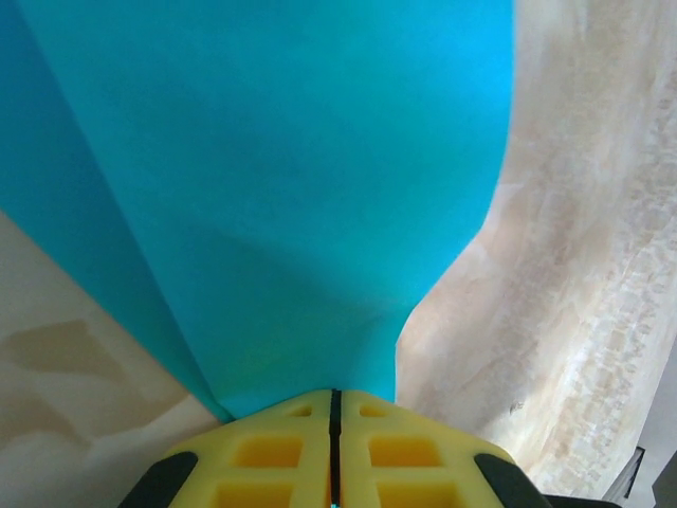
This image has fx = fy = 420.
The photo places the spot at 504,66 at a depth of 0.104 m.
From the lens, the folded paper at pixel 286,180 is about 0.072 m away.
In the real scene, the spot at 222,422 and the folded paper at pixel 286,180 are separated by 0.046 m, point to point.
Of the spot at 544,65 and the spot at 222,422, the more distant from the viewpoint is the spot at 544,65.
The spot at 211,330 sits 0.070 m from the camera.
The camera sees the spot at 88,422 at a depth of 0.060 m.
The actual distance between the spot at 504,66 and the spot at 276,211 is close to 0.074 m.
